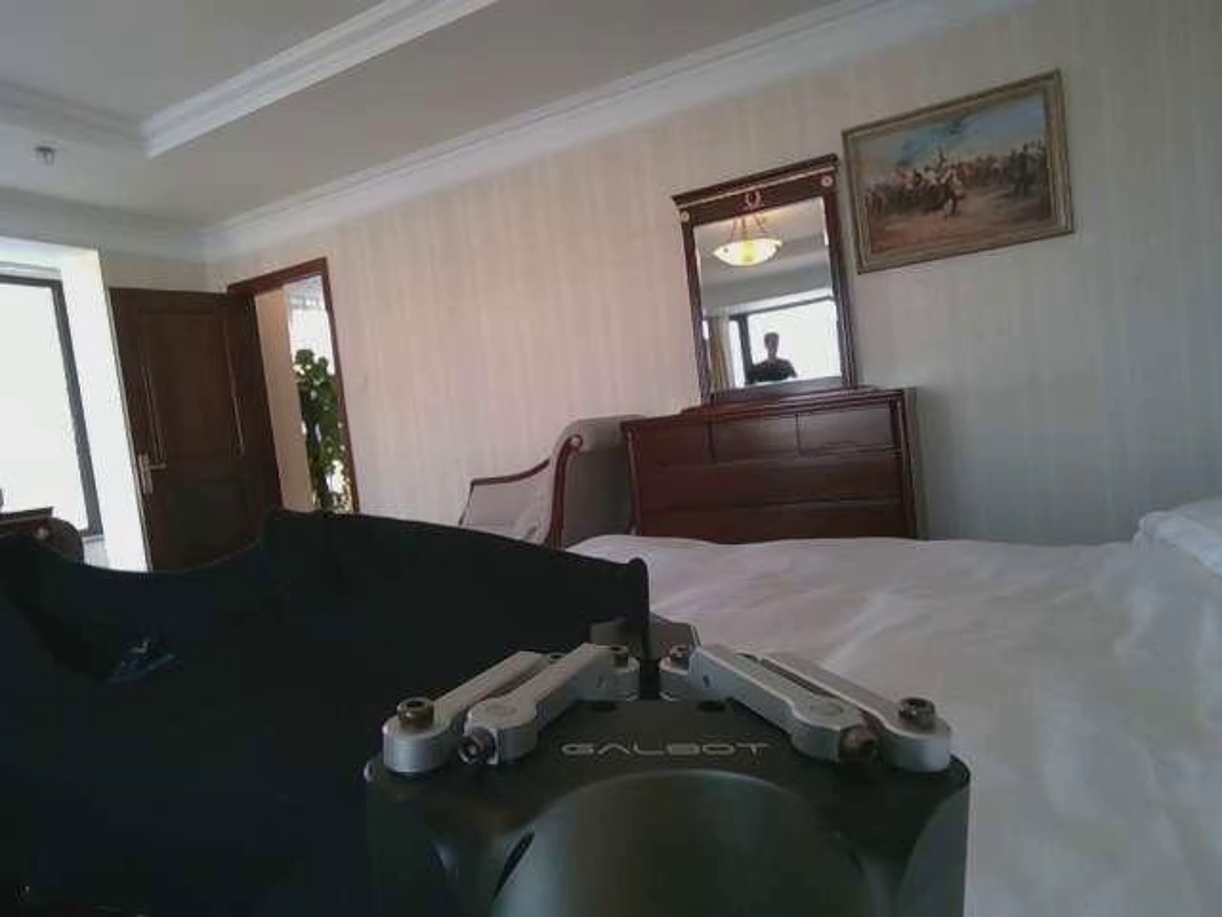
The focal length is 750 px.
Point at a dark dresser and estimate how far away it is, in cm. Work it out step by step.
Pixel: (816, 467)
Endpoints: (630, 472), (911, 462)
Span in the image = √((911 − 630)² + (472 − 462)²) = 281 px
Real span ≈ 113.2 cm
Depth = focal length × real span / span in the image = 750 × 113.2 / 281 = 302.1 cm
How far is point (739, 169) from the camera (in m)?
3.384
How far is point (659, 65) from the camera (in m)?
3.444
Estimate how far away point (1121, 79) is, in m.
2.708
